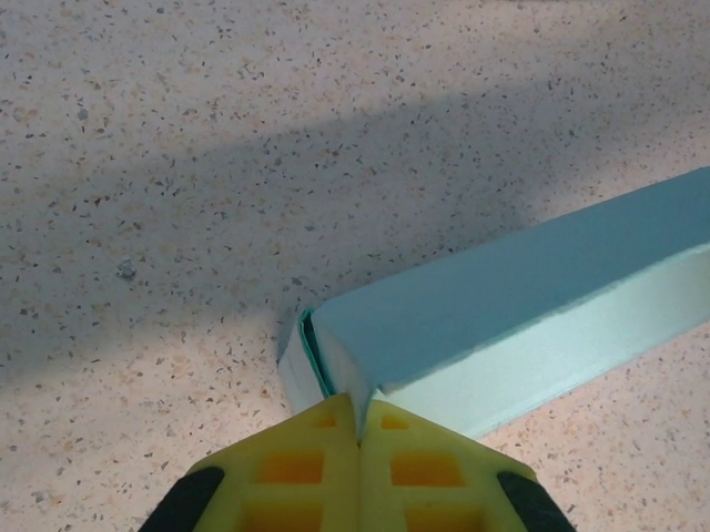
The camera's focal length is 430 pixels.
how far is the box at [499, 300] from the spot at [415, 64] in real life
7.0 inches
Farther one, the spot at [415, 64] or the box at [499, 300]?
The spot at [415, 64]
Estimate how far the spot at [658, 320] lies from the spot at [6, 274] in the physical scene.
9.2 inches
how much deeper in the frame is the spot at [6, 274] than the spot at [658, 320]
1.8 inches
